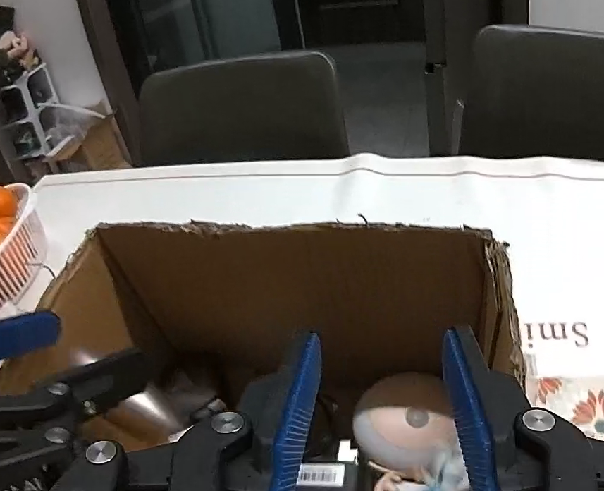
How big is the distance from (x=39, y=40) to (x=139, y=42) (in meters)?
0.511

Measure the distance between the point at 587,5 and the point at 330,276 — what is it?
4.027 ft

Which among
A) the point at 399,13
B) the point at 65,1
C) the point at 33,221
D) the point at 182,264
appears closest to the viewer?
the point at 182,264

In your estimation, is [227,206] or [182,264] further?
[227,206]

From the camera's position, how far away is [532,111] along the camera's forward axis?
56.3 centimetres

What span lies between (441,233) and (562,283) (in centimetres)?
21.2

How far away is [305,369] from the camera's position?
10.4 centimetres

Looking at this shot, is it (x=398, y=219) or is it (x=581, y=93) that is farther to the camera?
(x=581, y=93)

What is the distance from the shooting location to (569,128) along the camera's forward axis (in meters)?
0.544

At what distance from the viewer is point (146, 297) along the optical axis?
0.284m

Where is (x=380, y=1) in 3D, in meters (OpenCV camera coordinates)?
(0.497, -1.734, 2.703)

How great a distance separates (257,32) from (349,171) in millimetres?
1103

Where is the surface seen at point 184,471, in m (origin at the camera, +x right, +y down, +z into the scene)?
(-0.022, 0.040, 0.068)

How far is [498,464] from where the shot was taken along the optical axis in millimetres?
66

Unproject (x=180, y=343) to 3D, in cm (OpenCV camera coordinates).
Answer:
(-9.4, 7.4, 31.5)

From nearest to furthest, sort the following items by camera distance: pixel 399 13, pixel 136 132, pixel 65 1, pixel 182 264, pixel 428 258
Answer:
pixel 428 258 → pixel 182 264 → pixel 65 1 → pixel 136 132 → pixel 399 13

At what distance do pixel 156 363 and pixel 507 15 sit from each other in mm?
1215

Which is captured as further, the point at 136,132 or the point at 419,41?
the point at 419,41

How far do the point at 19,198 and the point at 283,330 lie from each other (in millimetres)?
531

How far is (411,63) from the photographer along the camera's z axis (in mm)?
2631

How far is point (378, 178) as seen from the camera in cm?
48.8

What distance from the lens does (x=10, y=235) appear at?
1.446 feet

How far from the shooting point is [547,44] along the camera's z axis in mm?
522
